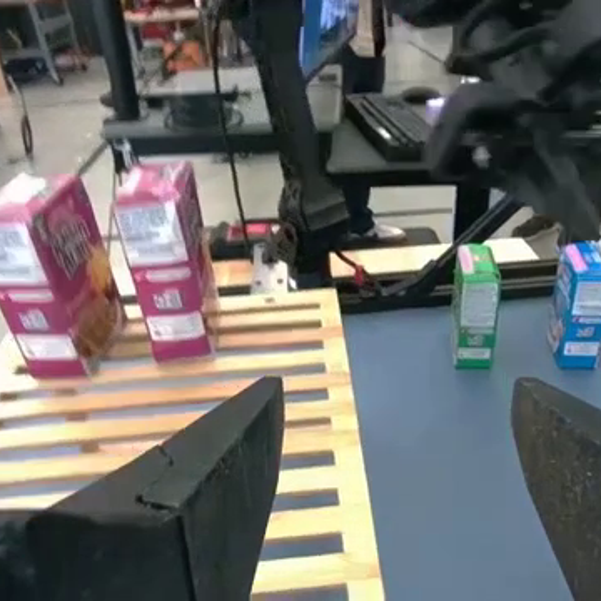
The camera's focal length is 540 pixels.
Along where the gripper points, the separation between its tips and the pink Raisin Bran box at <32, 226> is 21 centimeters.
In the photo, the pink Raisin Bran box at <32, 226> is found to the left of the gripper.
